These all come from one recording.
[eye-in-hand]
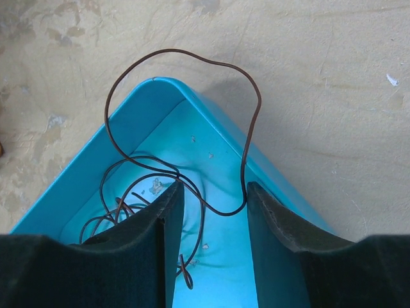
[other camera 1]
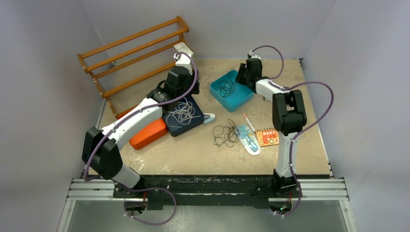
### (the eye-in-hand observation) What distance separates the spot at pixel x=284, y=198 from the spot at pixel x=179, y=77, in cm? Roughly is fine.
12

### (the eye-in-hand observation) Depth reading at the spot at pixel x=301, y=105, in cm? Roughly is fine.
18

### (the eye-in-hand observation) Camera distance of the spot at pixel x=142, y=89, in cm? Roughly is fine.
15

